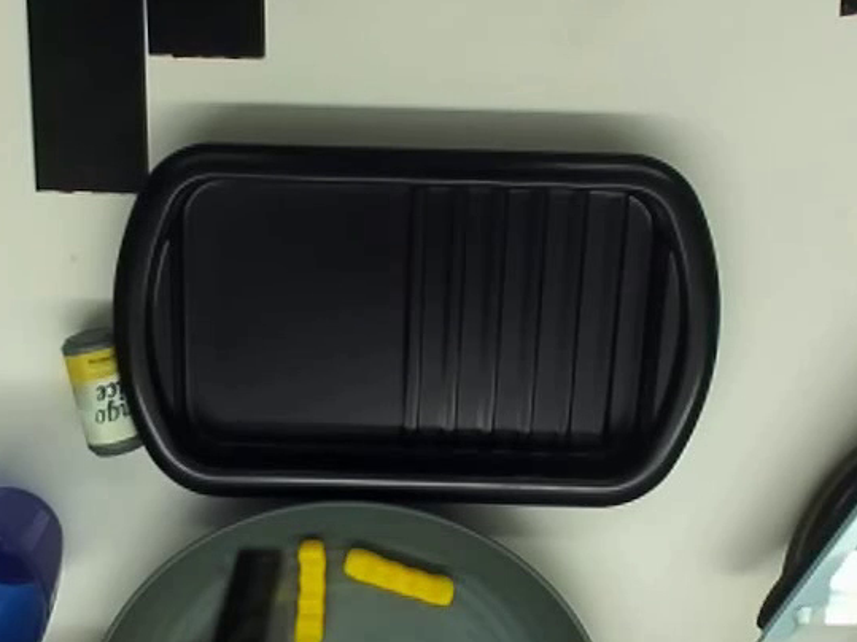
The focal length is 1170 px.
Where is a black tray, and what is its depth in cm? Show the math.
Pixel: (417, 318)
Edge pixels: (116, 315), (715, 333)
Span in pixels = √((715 - 116)² + (333 - 315)²) = 599 px
Real span ≈ 25.9 cm
Depth = focal length · real span / span in pixels = 1170 · 25.9 / 599 = 50.6 cm
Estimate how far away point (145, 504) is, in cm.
56.2
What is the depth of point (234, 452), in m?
0.54
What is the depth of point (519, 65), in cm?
49.9
